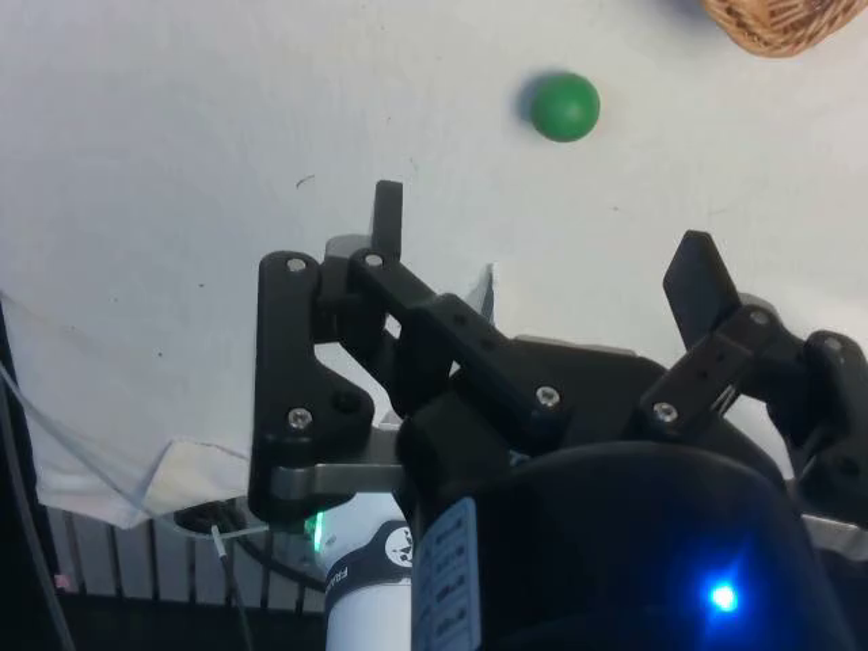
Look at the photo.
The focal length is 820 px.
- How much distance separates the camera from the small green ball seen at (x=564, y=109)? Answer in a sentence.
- In camera coordinates, the small green ball seen at (x=564, y=109) has a depth of 20.0 inches.
